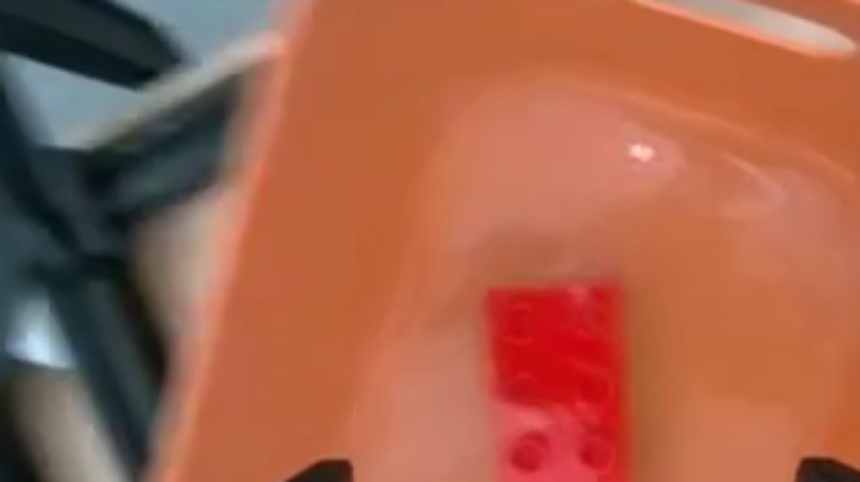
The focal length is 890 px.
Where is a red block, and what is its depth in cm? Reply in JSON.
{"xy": [565, 412], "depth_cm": 20.7}
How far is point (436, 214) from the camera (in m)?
0.224
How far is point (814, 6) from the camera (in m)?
0.144
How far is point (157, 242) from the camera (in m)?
0.233
